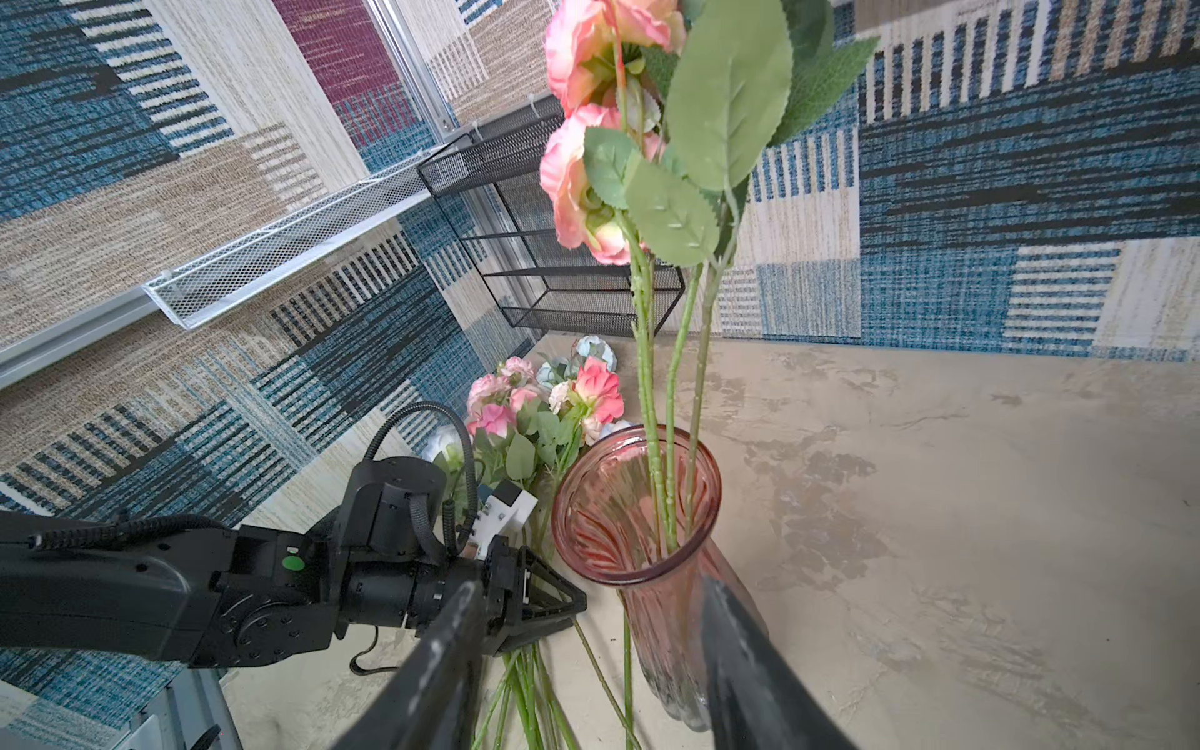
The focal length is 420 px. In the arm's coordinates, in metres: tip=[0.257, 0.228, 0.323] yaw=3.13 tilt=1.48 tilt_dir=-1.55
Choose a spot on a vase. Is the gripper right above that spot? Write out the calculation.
Vase: at (637, 507)
Spot straight below the gripper: below the image
Offset right in the image ≈ -0.013 m
Offset up in the image ≈ 0.133 m
Image right, in the arm's axes = (cos(yaw), sin(yaw)) = (cos(3.13), sin(3.13)) = (-1.000, 0.012)
Image up, in the arm's axes = (-sin(yaw), cos(yaw)) = (-0.012, -1.000)
Move = offset right × image right + offset up × image up = -0.013 × (-1.000, 0.012) + 0.133 × (-0.012, -1.000) = (0.011, -0.133) m
Goal = tip + move = (0.257, 0.228) + (0.011, -0.133) = (0.268, 0.095) m
Distance to move = √(0.011² + (-0.133)²) = 0.133 m
Lined up (within 0.02 m)? 0.133 ≥ 0.02, so no
